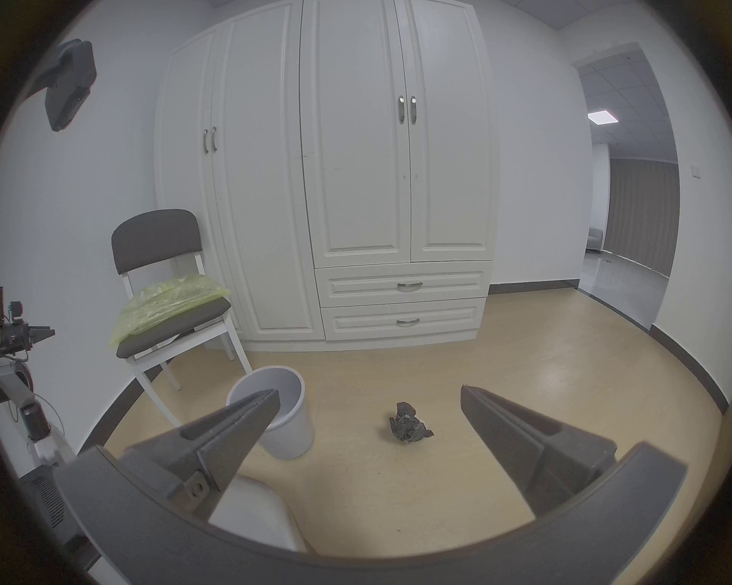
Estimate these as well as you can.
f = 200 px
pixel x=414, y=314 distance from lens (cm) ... 90.3
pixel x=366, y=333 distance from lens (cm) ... 93.9
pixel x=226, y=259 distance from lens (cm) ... 76.8
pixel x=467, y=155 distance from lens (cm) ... 62.8
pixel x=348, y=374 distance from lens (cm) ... 84.1
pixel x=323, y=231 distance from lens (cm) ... 74.1
